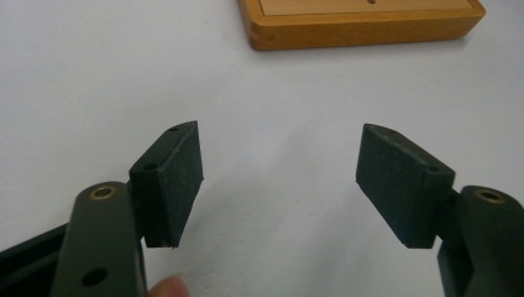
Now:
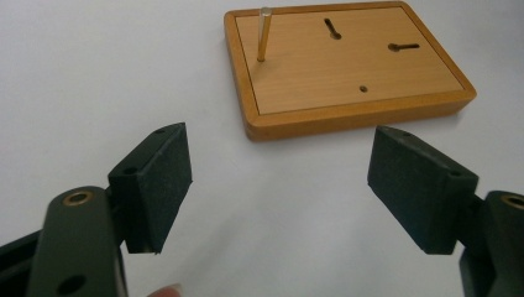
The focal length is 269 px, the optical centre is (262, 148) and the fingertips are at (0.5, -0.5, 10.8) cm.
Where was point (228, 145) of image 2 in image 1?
[231, 53]
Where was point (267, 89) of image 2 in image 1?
out of view
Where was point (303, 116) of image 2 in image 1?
[310, 20]
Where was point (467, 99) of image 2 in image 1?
[477, 16]
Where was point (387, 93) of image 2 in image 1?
[396, 6]
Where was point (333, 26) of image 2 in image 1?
out of view
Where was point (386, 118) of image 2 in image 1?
[393, 32]
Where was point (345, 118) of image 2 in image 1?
[353, 26]
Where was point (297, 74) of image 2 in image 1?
out of view
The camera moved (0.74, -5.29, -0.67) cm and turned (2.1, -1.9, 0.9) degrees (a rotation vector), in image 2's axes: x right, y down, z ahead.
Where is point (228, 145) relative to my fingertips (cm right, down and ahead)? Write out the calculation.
In image 1: (231, 53)
Lens distortion: small
Corrected for the turn = (231, 53) rotated by (-2.1, 1.9, -0.9) degrees = (239, 65)
Disparity in y = 65 - 145 = -80 px
Pixels from centre = 65 - 148 = -83 px
Depth = (focal length * move down - pixels from centre * move ahead) / disparity = (269 * (-5.29) - (-83) * (-0.67)) / (-80) = (-1423.01 - 55.61) / (-80) = -1478.62 / (-80) = 18.5 cm
Right of the camera = (x - centre x) * depth / focal length = (228 - 262) * 18.5 / 269 = -2.3 cm
Down from the camera = (y - centre y) * depth / focal length = (145 - 148) * 18.5 / 269 = -0.2 cm
Offset = (right, down, depth) - fingertips = (-2.3, -0.2, 18.5) - (0.5, -0.5, 10.8) = (-2.8, 0.3, 7.7) cm
Between the fingers? no
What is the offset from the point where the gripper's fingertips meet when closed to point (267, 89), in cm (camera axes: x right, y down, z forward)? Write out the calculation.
In image 1: out of view, so can't triangulate
Depth by eye ≈ 18.2 cm
Right of the camera = (x - centre x) * depth / focal length = (267 - 262) * 18.2 / 269 = 0.3 cm
Down from the camera = (y - centre y) * depth / focal length = (89 - 148) * 18.2 / 269 = -4.0 cm
Offset = (right, down, depth) - fingertips = (0.3, -4.0, 18.2) - (0.5, -0.5, 10.8) = (-0.2, -3.5, 7.4) cm
Between the fingers? no
